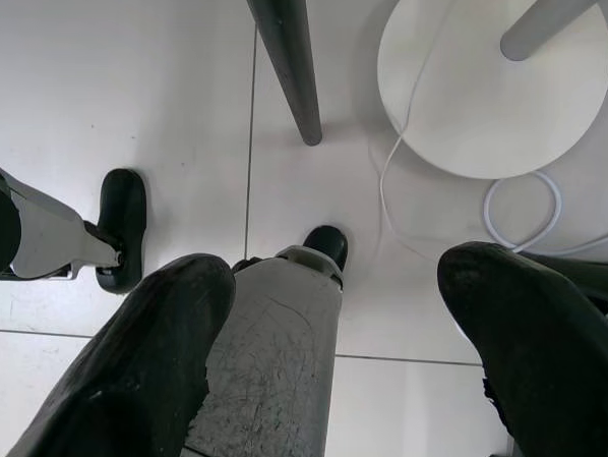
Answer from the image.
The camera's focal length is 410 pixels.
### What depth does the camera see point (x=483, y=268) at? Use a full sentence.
The distance between the lens and point (x=483, y=268) is 8.7 cm.

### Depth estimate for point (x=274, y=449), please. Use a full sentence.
The photo places point (x=274, y=449) at a depth of 10.3 cm.

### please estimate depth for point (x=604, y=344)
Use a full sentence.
Looking through the camera, point (x=604, y=344) is about 6.1 cm away.

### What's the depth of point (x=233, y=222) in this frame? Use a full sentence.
The estimated depth of point (x=233, y=222) from the camera is 64.5 cm.

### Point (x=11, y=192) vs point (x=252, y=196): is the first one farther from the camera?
no

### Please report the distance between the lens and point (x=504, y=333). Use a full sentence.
Point (x=504, y=333) sits 7.9 cm from the camera.

